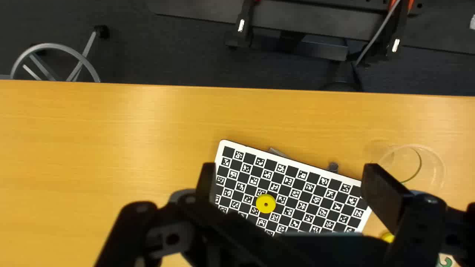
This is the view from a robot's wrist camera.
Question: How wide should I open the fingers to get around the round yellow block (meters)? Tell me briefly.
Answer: Somewhere near 0.038 m.

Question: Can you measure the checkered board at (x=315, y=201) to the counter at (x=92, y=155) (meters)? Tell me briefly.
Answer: Approximately 0.448 m.

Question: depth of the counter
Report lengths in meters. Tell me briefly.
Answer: Somewhere near 0.553 m.

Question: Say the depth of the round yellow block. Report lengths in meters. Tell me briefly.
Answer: 0.511 m or so.

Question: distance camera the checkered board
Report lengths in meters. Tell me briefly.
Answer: I'd say 0.504 m.

